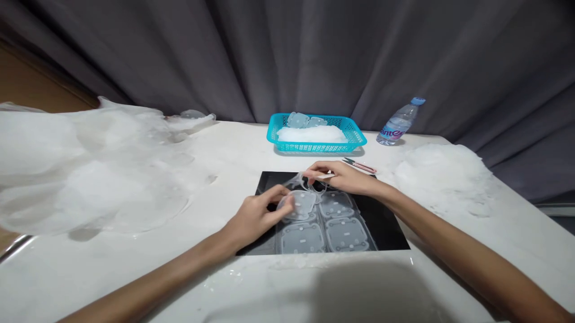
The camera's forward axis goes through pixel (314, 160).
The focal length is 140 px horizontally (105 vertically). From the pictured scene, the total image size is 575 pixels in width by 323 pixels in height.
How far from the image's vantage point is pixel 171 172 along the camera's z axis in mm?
301

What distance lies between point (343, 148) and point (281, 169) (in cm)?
19.5

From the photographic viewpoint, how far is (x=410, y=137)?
0.582m

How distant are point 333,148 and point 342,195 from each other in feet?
0.596

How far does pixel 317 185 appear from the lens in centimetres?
34.5

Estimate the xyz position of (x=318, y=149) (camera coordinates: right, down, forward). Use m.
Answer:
(0.012, -0.042, 0.417)

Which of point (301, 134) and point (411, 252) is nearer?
point (411, 252)

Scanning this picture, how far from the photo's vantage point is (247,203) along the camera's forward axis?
0.716 ft

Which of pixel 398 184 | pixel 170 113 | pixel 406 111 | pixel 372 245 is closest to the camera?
pixel 372 245

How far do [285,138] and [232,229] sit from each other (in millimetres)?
335

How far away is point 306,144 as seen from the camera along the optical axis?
393 mm

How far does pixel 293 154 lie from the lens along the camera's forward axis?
0.423 metres

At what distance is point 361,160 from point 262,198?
0.323 meters

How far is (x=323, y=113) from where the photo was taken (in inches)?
19.37

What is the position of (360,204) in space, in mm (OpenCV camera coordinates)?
(102, 130, 316)

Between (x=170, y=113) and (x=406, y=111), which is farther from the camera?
(x=170, y=113)

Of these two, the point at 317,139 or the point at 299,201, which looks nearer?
the point at 299,201

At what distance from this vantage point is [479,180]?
329mm

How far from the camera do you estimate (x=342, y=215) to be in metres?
0.292

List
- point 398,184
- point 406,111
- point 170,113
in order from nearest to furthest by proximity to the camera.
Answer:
point 398,184, point 406,111, point 170,113

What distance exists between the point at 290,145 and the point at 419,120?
510 millimetres

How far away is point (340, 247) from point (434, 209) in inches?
9.90

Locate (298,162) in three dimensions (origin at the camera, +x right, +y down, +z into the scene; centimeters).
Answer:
(-4.4, 0.8, 40.3)
